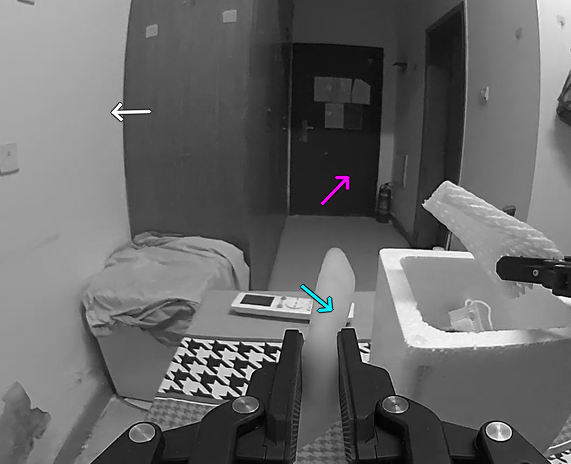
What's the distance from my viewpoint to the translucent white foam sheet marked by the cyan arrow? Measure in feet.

0.4 ft.

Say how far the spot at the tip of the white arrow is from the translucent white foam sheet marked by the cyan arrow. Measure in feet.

4.9 ft.

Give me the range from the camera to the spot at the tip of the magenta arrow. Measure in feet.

12.9 ft.

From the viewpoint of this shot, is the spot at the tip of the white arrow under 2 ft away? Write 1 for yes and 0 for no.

0

